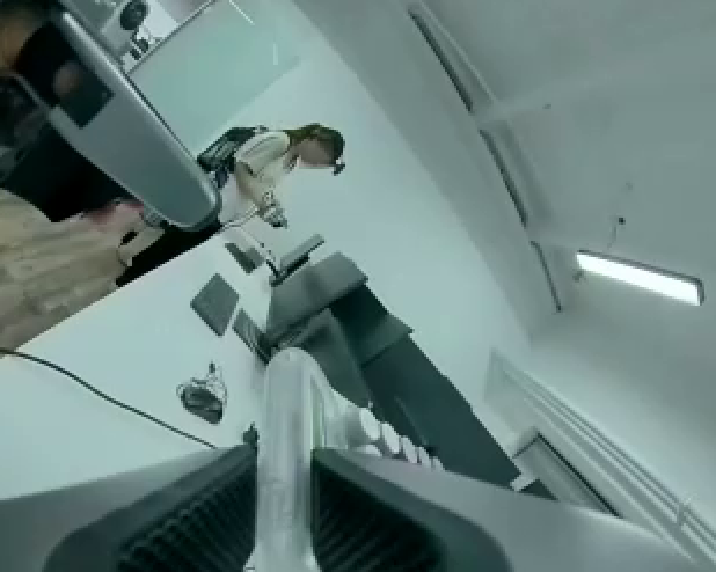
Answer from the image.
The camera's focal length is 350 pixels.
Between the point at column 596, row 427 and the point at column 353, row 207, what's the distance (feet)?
~9.8 feet
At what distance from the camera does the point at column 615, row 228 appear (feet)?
I'd say 10.1 feet.
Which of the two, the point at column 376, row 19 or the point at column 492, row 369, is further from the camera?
The point at column 492, row 369 is the farther one.
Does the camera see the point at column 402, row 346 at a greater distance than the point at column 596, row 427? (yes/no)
No
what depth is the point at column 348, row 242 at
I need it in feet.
Somewhere near 11.5 feet.
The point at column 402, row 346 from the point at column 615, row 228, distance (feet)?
Estimated: 10.2 feet.
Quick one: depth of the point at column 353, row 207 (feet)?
That's 11.3 feet.
